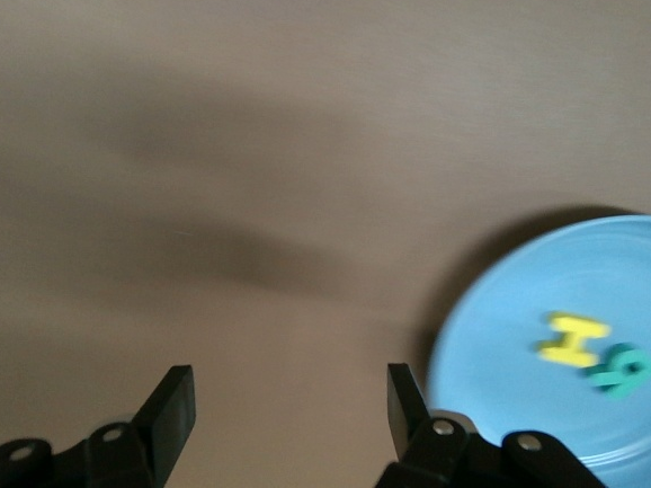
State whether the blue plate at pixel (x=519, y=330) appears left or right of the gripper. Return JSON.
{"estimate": "right"}
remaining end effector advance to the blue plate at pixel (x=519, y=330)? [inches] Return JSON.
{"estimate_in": 3.6}
